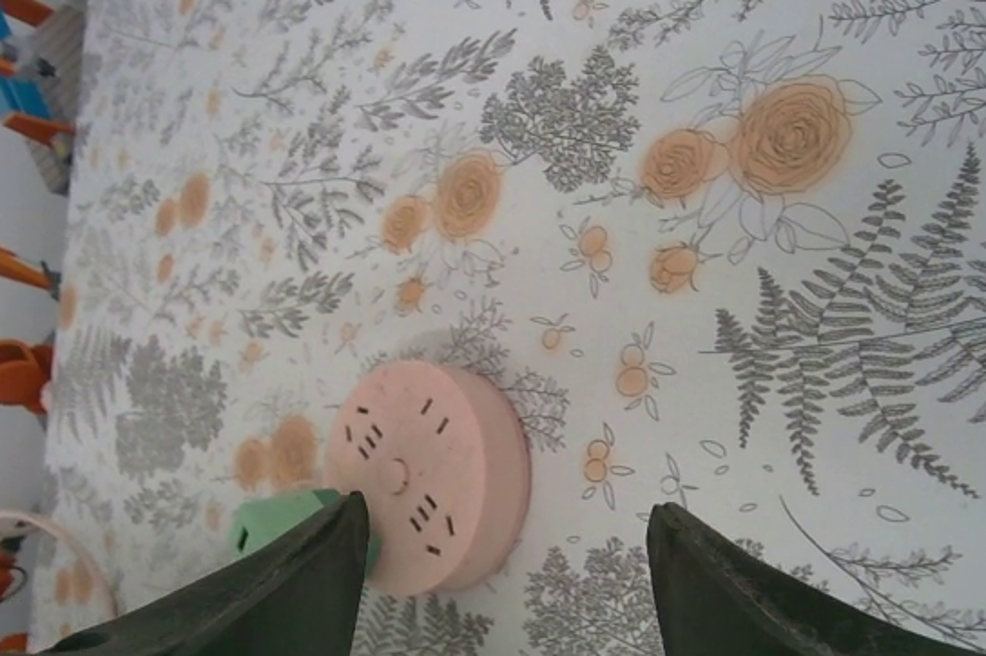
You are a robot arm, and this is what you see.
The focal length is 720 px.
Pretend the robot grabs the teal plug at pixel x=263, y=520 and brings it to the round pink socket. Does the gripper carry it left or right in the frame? right
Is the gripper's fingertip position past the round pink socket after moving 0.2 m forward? yes
